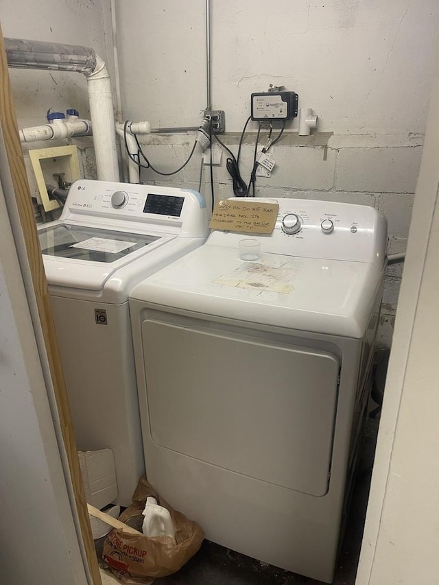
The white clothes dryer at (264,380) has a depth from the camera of 1.67m.
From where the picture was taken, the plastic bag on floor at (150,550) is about 1.84m away.
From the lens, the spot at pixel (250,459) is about 1.78m away.
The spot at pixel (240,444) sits 1.78m from the camera.
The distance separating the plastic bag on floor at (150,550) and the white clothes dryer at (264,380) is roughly 0.68m.
